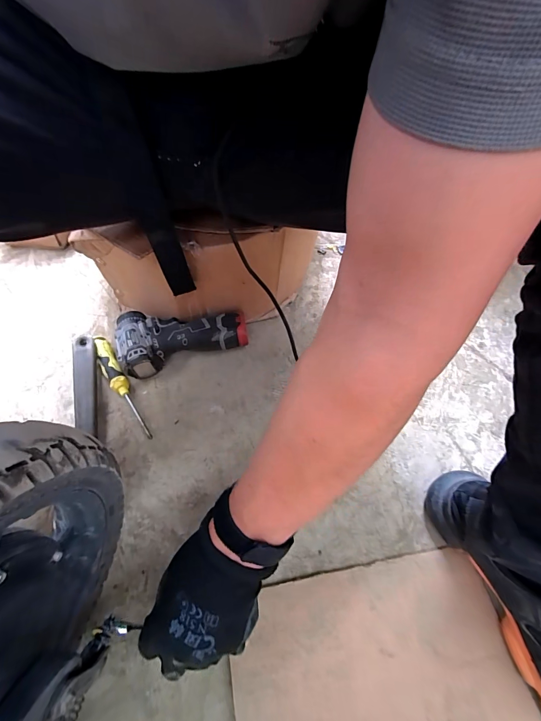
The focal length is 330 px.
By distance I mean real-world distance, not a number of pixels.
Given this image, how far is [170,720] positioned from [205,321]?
0.463 m

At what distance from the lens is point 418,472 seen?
1.451 ft

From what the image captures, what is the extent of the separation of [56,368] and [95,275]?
0.205 metres

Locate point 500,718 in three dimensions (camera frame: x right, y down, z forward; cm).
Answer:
(22.2, 34.6, 32.2)

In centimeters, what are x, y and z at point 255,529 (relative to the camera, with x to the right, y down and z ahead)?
(-1.0, 12.0, 23.6)

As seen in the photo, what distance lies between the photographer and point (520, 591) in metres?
0.305

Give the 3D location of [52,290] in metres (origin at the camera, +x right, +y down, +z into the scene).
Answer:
(-0.414, -0.132, 0.632)

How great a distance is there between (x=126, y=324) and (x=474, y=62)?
0.505m

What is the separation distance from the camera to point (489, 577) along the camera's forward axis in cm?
34.6

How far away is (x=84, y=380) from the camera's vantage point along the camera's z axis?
0.495 meters

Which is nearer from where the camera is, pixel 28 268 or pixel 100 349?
pixel 100 349

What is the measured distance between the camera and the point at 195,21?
0.165 metres

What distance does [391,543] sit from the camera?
40.8 cm

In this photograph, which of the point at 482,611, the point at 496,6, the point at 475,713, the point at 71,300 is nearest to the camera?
the point at 496,6

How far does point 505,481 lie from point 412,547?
0.572 ft

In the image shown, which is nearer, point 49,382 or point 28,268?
point 49,382

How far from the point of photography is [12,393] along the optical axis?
52.2cm

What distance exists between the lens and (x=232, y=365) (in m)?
0.535

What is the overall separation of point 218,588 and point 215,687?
0.633ft

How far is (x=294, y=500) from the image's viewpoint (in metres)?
0.217

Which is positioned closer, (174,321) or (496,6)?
(496,6)

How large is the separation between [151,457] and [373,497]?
0.307 m

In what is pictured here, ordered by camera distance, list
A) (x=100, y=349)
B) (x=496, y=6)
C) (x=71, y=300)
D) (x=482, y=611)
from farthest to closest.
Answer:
(x=71, y=300) → (x=100, y=349) → (x=482, y=611) → (x=496, y=6)
